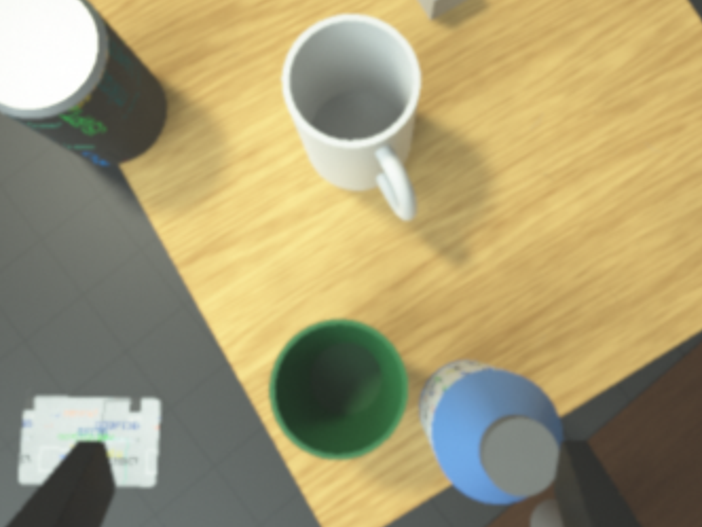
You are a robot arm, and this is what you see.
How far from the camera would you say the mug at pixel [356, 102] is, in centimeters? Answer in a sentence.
From the lens, the mug at pixel [356, 102] is about 46.0cm away.
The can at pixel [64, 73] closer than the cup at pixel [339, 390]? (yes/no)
yes
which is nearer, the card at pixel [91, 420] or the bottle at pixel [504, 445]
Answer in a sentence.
Out of the card at pixel [91, 420] and the bottle at pixel [504, 445], closest to the camera is the bottle.
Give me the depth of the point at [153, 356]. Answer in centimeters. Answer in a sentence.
Relative to the camera, the point at [153, 356] sits at a depth of 45.5cm.
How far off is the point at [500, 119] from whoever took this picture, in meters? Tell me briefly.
The point at [500, 119] sits 0.459m from the camera.
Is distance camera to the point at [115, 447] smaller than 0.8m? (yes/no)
yes
